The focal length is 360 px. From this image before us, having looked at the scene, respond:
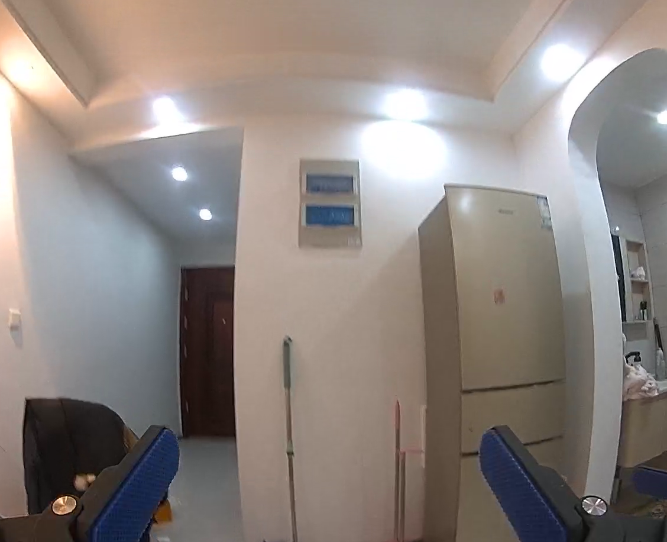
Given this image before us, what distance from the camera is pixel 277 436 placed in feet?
5.220

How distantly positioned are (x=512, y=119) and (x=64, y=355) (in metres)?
3.209

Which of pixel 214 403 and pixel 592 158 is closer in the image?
pixel 592 158

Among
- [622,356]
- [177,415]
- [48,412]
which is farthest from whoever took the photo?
[177,415]

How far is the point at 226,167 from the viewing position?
8.414 feet

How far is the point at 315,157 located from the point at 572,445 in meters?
2.055

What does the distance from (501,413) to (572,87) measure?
1665 millimetres

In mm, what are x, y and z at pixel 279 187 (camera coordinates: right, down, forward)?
(-282, -448, 1898)

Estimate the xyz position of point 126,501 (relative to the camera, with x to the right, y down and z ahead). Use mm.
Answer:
(-53, 56, 67)

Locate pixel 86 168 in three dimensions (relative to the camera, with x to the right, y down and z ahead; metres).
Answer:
(-1.799, -0.828, 2.165)

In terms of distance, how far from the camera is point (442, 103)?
6.159ft

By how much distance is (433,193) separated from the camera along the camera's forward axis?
1951 millimetres

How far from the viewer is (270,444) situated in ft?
5.184

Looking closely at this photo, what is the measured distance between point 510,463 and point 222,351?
172.32 inches

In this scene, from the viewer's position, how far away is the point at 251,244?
181.8 centimetres

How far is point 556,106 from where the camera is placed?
5.263 ft

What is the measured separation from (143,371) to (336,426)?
239.3 centimetres

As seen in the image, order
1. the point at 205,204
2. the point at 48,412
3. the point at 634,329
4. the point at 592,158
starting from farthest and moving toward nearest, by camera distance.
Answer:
the point at 205,204 → the point at 634,329 → the point at 592,158 → the point at 48,412

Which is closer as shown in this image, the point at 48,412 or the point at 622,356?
the point at 48,412

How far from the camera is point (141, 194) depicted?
9.505 feet

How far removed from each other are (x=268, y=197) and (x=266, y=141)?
0.364 metres

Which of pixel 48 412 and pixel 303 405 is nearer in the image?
pixel 48 412

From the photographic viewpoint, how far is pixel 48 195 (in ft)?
5.627
